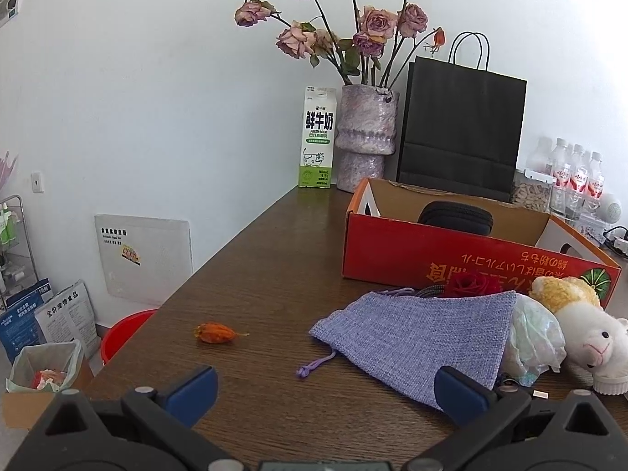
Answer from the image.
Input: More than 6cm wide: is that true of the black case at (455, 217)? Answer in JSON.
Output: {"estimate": false}
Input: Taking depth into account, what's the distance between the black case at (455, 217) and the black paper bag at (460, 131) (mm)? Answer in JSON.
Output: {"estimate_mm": 451}
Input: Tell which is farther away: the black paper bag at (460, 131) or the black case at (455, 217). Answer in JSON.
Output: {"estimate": "black paper bag"}
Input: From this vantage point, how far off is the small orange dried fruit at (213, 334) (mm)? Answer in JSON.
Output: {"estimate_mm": 243}
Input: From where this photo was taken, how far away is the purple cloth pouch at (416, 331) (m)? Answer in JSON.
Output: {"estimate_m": 0.259}
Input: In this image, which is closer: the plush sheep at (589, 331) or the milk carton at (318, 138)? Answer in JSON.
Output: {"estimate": "plush sheep"}
